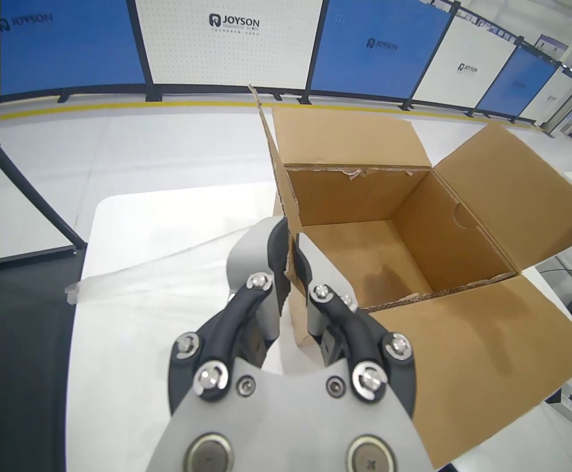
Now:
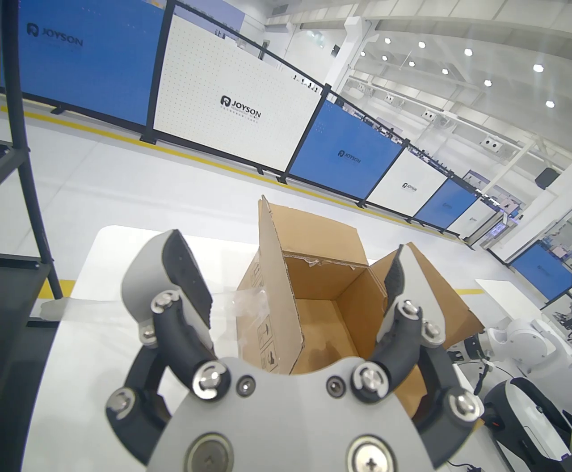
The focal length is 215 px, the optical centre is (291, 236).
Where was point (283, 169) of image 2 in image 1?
[303, 86]
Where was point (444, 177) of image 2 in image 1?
[512, 46]
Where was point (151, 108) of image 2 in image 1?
[143, 60]
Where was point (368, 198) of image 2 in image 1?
[414, 96]
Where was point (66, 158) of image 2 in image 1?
[87, 142]
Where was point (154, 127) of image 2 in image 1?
[154, 81]
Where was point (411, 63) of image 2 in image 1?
out of view
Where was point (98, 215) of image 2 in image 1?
[132, 189]
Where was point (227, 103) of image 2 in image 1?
[217, 23]
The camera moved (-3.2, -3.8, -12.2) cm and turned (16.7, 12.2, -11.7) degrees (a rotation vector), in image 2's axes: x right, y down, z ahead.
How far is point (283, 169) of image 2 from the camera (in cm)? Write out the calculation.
Same point in image 1: (303, 86)
Lens distortion: small
Corrected for the turn = (303, 86) rotated by (-16.7, -12.2, 11.7) degrees = (279, 166)
Parallax in x = 279 - 283 = -4 px, too small to triangulate
Depth by eye ≈ 266.7 cm
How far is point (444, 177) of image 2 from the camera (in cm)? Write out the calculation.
Same point in image 1: (512, 46)
Lens distortion: too large to triangulate
Depth by eye ≈ 354.3 cm
